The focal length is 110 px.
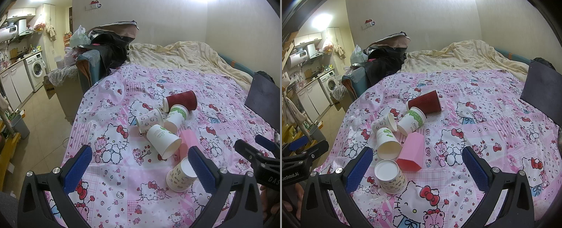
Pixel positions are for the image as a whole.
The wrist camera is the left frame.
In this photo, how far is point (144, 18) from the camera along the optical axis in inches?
45.32

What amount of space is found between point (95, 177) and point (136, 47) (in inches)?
59.50

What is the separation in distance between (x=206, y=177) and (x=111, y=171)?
9.05 inches

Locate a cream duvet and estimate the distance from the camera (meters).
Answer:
[185, 56], 1.177 meters

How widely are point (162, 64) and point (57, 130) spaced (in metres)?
1.284

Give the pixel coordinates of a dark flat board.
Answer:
(265,104)

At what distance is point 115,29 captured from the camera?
92.9 cm

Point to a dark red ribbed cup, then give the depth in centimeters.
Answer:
[181,101], 40.5 centimeters

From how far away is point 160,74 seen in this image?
767 millimetres

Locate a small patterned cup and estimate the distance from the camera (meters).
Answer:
(150,120), 0.324 meters

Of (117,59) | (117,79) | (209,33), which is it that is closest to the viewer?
(117,79)

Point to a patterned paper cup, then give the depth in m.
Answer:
(181, 176), 0.191 m

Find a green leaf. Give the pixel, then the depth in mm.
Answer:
(163, 141), 265 mm

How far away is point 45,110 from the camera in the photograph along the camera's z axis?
1213mm

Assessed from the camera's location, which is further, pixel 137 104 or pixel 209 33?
pixel 209 33

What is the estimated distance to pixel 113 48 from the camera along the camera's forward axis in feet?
3.204

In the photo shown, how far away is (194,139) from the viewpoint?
281 millimetres

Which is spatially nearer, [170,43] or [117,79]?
[117,79]

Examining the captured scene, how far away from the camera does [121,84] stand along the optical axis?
1.761 ft

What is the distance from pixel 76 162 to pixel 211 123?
0.476 meters

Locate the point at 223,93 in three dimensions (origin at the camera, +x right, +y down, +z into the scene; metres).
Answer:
(0.542, -0.130, 0.578)

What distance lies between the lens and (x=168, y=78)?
690 millimetres

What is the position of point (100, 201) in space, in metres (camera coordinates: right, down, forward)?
(-0.082, 0.184, 0.173)
